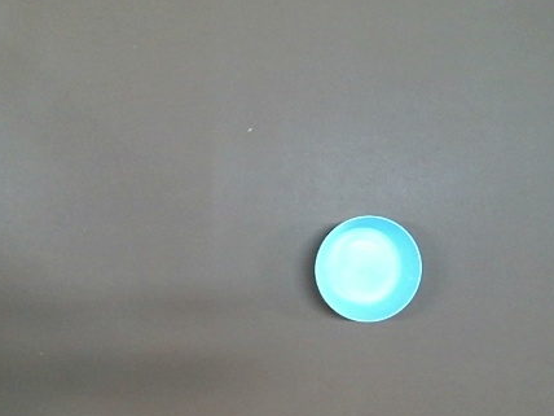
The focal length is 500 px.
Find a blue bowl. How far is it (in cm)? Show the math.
Pixel: (368, 261)
Edges: (368, 215), (368, 322)
Size in the image = 322 − 215 = 107 px
True size ≈ 12.6 cm
Distance from the camera = focal length × true size ÷ size in the image = 500 × 12.6 ÷ 107 = 58.9 cm
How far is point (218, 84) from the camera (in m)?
0.593
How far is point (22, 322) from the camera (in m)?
0.628
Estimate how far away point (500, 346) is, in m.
0.612
